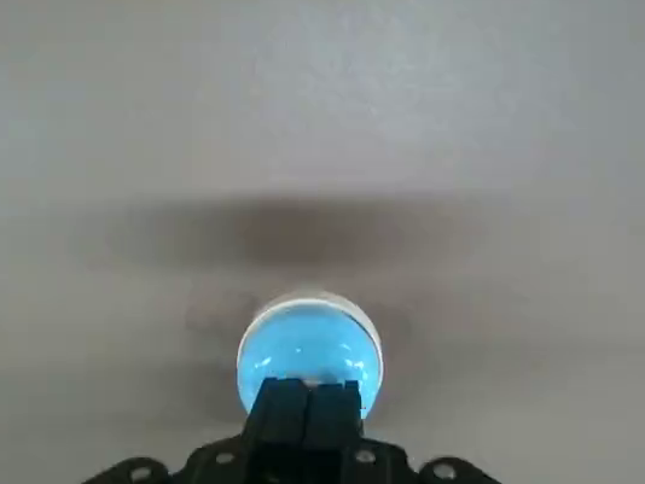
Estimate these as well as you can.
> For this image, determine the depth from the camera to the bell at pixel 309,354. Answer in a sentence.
The camera is separated from the bell at pixel 309,354 by 176 mm.
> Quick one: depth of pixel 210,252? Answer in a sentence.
By my estimate, pixel 210,252 is 203 mm from the camera.
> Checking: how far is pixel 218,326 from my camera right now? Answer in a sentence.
Relative to the camera, pixel 218,326 sits at a depth of 209 mm.
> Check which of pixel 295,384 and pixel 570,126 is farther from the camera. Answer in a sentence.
Comparing pixel 570,126 and pixel 295,384, the more distant object is pixel 570,126.
